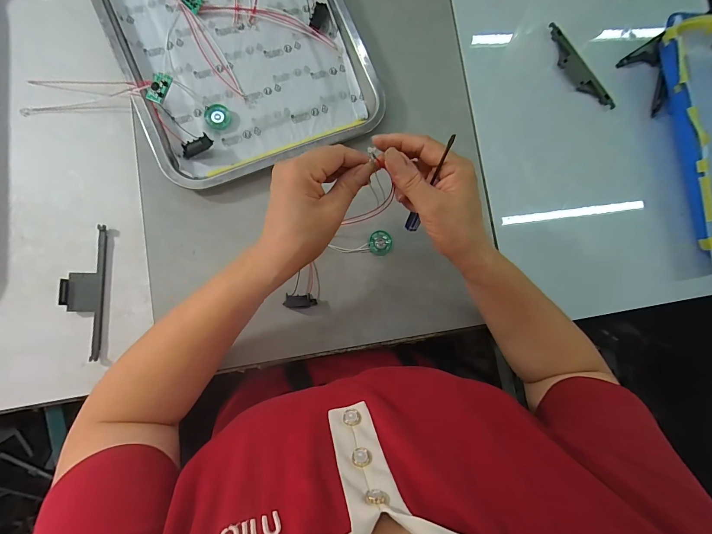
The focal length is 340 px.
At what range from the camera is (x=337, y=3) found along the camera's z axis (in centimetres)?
40.9

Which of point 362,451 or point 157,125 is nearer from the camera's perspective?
point 362,451

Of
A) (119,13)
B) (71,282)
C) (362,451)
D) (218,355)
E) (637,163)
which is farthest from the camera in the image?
(637,163)

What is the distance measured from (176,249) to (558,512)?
1.290ft

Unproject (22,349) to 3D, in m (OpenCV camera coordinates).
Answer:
(-0.329, 0.081, 0.334)

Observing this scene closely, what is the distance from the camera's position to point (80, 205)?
0.363 metres

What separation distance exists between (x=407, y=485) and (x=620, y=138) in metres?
0.500

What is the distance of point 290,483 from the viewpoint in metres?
0.217

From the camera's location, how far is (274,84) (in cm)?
40.2

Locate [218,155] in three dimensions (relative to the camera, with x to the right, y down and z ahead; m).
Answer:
(-0.157, -0.128, 0.388)

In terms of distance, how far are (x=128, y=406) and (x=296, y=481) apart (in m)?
0.146

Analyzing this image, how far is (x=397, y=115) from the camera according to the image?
41.4cm

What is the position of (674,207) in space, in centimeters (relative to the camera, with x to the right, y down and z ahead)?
(40.8, -7.6, 43.3)

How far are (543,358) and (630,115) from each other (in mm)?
359

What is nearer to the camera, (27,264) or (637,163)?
(27,264)

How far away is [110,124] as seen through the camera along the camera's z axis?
375mm

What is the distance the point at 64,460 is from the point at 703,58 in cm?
86.1

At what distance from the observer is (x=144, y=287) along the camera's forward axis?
1.196 feet

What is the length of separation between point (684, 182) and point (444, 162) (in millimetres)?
372

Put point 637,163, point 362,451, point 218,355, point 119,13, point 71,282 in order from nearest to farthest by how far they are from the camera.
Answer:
point 362,451
point 218,355
point 71,282
point 119,13
point 637,163

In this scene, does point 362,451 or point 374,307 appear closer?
point 362,451

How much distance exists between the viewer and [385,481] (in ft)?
0.726

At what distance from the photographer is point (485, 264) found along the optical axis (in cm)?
29.9
